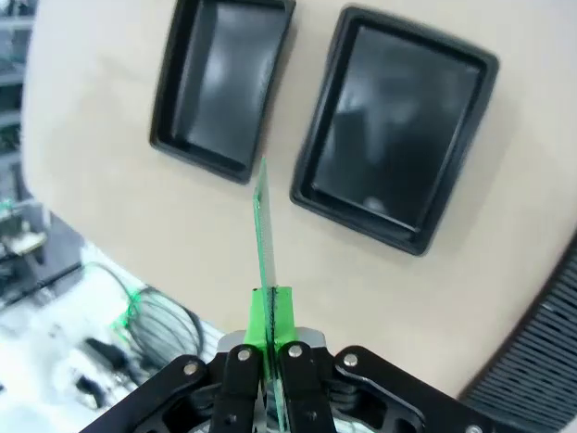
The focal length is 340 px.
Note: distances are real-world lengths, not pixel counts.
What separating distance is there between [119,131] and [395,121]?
36.1cm

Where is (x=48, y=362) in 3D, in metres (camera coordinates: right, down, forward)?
(-0.485, 0.290, 0.506)

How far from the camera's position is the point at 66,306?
2.048 feet

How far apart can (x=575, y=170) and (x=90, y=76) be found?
2.030 ft

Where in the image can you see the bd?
(262,227)

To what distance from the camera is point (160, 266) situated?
0.464 metres

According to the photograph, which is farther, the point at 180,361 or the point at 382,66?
the point at 382,66

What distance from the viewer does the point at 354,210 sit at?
0.318m

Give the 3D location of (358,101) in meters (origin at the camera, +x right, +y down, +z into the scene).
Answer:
(0.064, -0.106, 0.291)

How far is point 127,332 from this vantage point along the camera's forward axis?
74.9cm

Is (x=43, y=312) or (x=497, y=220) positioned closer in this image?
(x=497, y=220)

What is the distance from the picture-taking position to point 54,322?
0.570 m

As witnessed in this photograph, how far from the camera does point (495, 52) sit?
0.231m

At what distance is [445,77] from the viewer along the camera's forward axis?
0.835 feet

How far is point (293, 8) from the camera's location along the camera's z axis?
258mm

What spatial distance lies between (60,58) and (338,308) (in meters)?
0.583

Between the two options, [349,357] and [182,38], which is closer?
[349,357]

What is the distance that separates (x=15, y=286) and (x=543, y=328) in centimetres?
367.1
